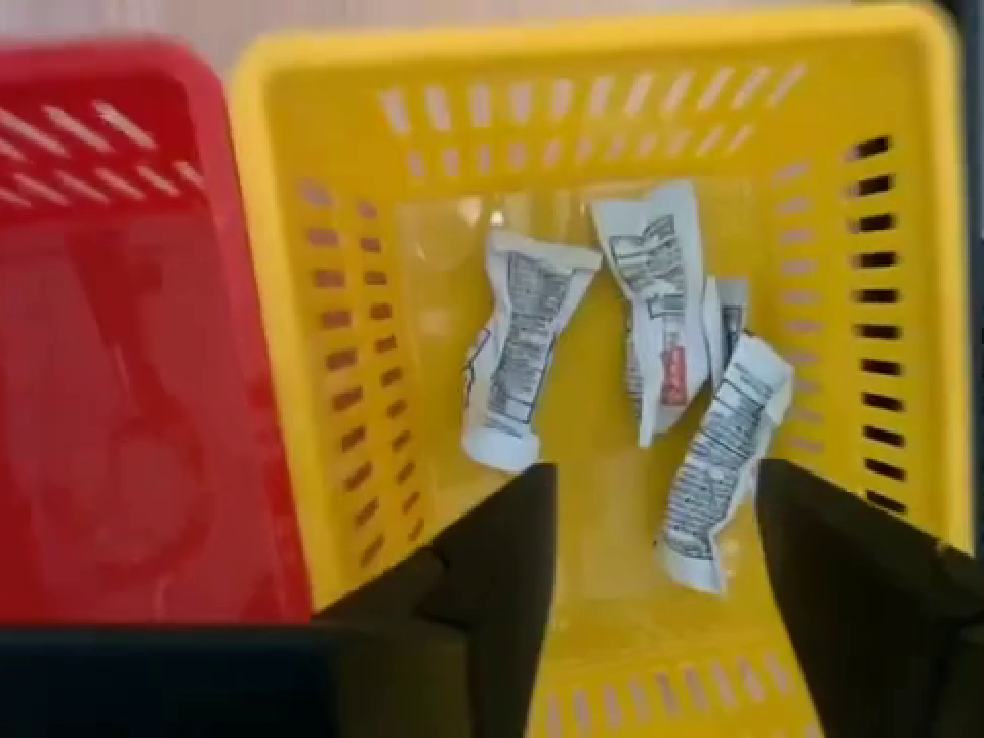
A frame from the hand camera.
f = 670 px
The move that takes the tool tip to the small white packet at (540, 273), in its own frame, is 0.9 inches left, 0.9 inches up and 2.1 inches forward.
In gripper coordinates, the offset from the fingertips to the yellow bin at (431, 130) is 1.6 inches left, 2.2 inches up and 1.3 inches forward.
